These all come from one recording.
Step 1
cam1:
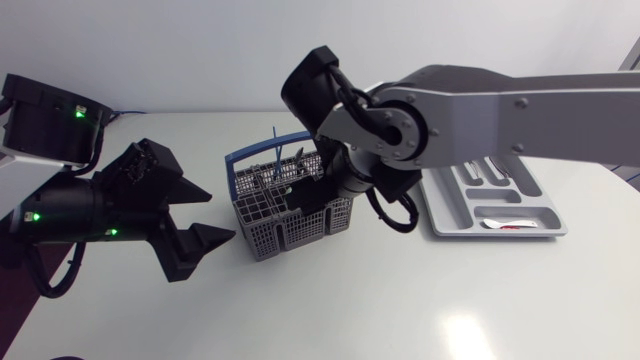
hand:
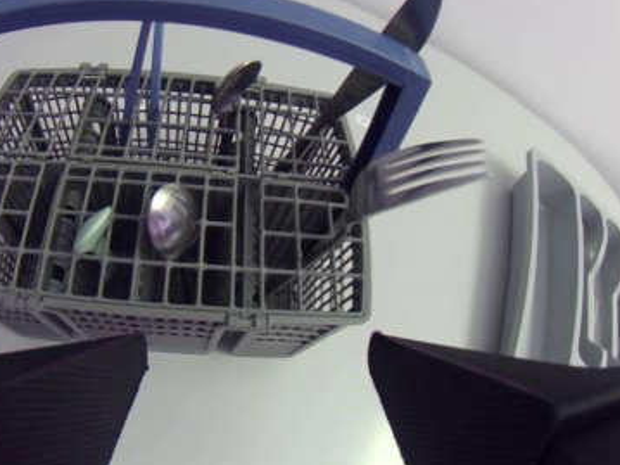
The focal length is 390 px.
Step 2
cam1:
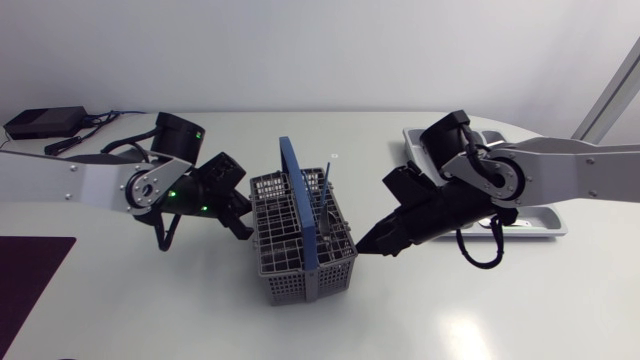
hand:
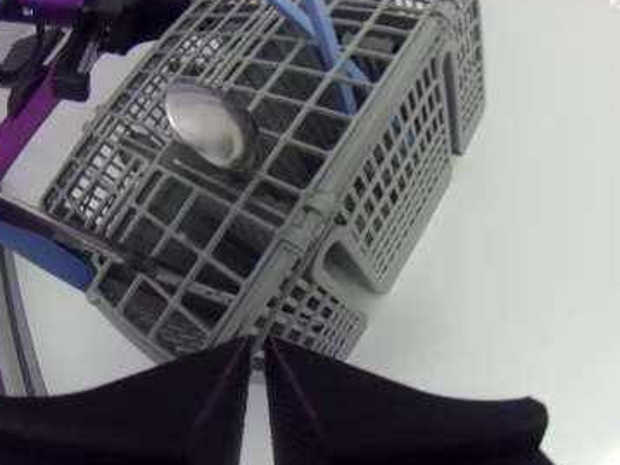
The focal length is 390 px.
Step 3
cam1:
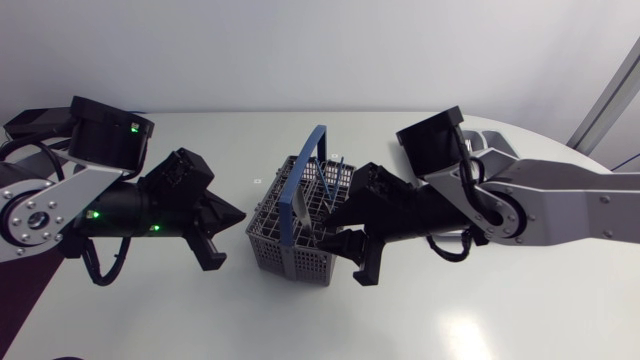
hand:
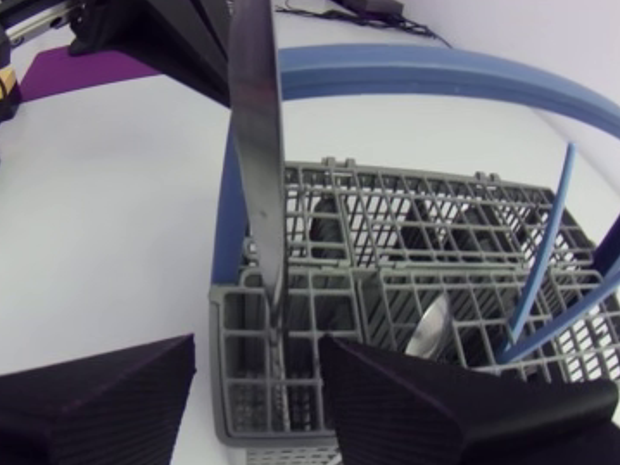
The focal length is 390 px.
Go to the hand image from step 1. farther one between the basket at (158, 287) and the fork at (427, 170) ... the basket
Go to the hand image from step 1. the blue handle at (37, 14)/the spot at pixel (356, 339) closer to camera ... the blue handle at (37, 14)
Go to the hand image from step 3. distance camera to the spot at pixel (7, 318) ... 238 millimeters
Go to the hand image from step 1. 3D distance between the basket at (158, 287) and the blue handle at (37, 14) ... 123 millimeters
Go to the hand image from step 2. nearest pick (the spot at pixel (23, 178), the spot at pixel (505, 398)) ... the spot at pixel (505, 398)
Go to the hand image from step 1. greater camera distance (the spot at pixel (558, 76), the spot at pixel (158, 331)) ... the spot at pixel (558, 76)
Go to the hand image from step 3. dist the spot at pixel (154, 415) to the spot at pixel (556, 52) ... 805 millimeters
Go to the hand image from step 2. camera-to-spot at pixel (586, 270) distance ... 176 millimeters
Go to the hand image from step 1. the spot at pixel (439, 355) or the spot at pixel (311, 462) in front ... the spot at pixel (439, 355)
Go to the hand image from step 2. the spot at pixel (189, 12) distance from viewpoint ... 190 millimeters
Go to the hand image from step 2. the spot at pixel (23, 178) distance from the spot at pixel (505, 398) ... 614 millimeters
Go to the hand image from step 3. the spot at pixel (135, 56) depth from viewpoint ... 168 millimeters
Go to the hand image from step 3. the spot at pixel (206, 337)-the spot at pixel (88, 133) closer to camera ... the spot at pixel (206, 337)
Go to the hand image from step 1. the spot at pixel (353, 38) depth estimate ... 122 millimeters
